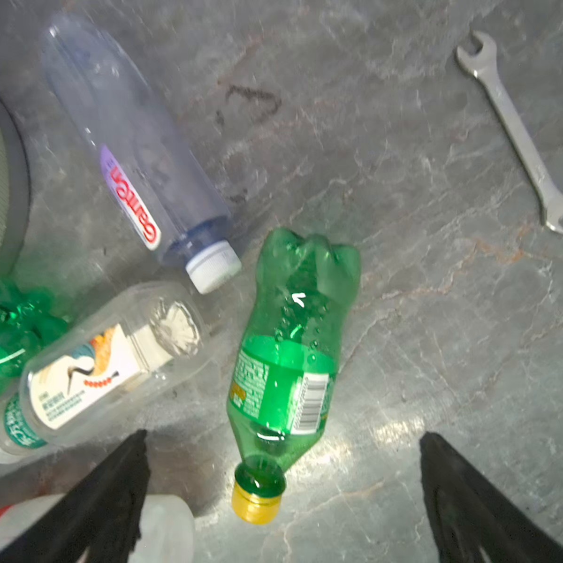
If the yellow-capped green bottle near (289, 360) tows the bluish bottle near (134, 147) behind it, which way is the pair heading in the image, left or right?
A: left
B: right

B

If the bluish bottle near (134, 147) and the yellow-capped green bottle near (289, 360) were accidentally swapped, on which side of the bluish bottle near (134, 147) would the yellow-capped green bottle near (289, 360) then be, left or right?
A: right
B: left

B

